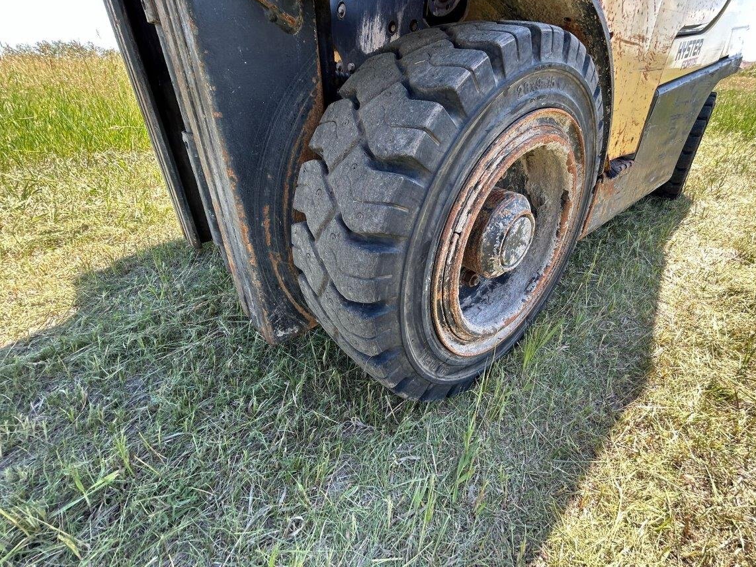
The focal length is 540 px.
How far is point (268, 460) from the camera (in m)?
1.093
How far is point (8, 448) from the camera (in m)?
1.098
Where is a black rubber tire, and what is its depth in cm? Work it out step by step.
Pixel: (419, 184)
Edges: (340, 347), (501, 24)
Size in the image = √((501 - 340)² + (347 - 24)²) = 361 px
Physical size ≈ 63.0 cm
Distance from the camera = focal length × physical size / size in the image = 540 × 63.0 / 361 = 94.2 cm
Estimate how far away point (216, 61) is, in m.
0.896
